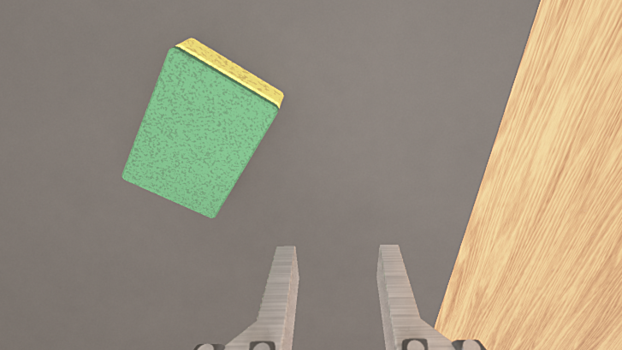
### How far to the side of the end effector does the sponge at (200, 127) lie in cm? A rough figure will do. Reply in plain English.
Approximately 7 centimeters to the left.

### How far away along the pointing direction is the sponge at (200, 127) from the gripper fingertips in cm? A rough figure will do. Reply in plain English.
Still 7 centimeters.

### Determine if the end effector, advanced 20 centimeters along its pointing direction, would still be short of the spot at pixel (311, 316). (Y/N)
N

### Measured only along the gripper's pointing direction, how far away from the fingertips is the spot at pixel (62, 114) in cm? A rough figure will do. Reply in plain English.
Around 10 centimeters to go.

